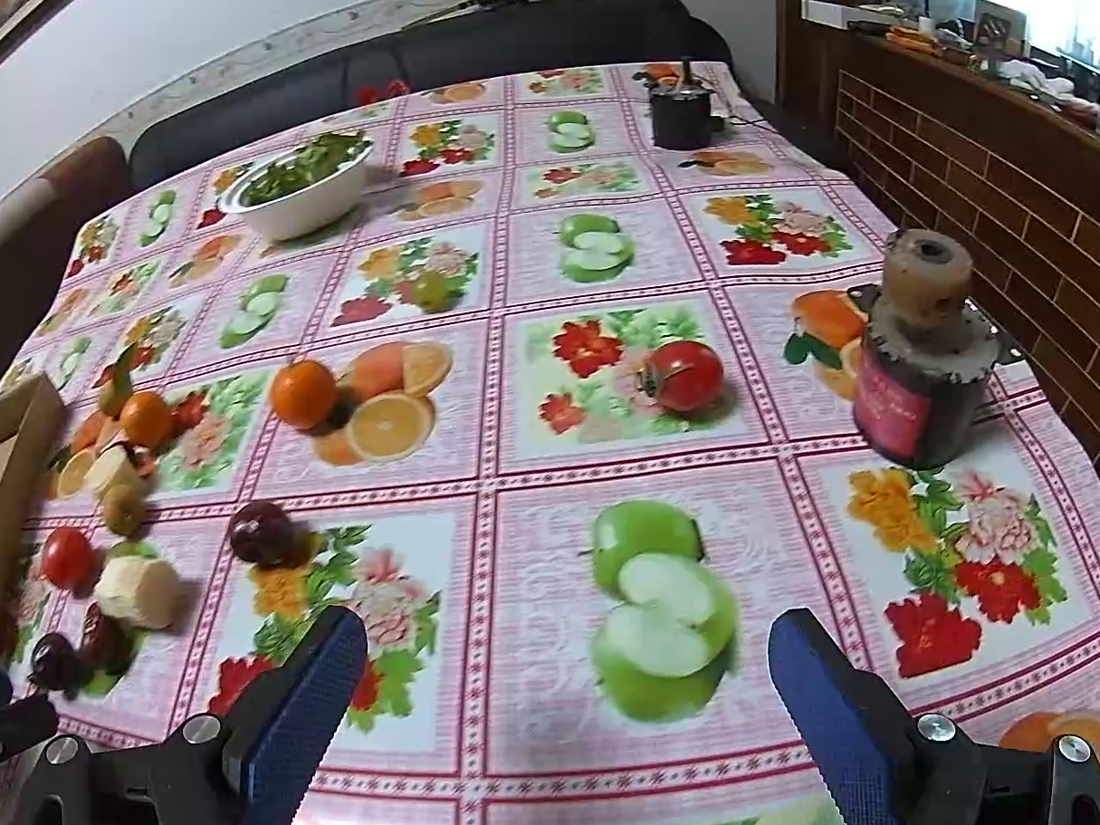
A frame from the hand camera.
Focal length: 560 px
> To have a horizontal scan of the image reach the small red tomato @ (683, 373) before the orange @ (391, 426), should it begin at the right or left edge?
Right.
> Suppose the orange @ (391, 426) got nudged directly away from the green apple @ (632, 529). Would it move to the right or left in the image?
Left.
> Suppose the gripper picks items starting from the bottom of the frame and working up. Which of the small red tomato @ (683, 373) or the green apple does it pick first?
The green apple.
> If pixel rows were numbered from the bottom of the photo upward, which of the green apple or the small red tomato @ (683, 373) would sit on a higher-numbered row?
The small red tomato.
